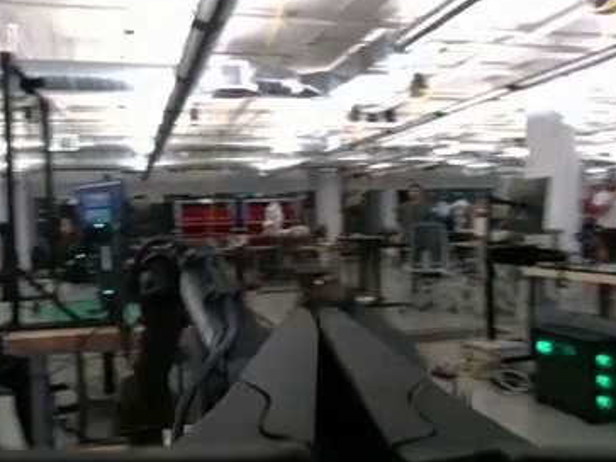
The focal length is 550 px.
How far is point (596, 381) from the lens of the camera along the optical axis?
3172mm

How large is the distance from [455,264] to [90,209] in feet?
11.256

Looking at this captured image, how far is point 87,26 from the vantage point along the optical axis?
3.974 metres

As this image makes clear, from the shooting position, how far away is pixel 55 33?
13.228ft

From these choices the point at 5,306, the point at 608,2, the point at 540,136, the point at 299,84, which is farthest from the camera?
the point at 299,84

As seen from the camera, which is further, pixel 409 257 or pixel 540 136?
pixel 409 257

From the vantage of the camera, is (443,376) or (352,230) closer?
(443,376)

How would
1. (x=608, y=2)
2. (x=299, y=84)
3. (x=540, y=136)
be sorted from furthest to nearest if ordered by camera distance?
(x=299, y=84) → (x=540, y=136) → (x=608, y=2)

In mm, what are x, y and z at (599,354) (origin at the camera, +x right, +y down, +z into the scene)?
(1600, 684, 3172)

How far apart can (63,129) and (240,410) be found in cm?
536.5

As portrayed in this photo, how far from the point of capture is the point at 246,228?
5.201 metres

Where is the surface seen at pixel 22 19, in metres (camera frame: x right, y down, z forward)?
(-2.036, -1.508, 3.783)

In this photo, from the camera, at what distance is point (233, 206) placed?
204.07 inches

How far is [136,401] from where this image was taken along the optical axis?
0.689 meters

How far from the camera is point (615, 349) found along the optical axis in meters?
3.179

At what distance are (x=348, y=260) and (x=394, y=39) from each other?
206.7 cm

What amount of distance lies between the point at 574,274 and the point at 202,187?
3.244 m

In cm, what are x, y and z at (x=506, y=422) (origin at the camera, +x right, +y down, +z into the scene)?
(111.4, 108.5, 319.3)

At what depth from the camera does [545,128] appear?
13.695 ft

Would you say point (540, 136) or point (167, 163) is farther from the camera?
point (167, 163)

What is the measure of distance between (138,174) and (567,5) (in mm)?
3691

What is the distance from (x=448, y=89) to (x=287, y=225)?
6.465 feet

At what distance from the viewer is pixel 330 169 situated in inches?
215.54
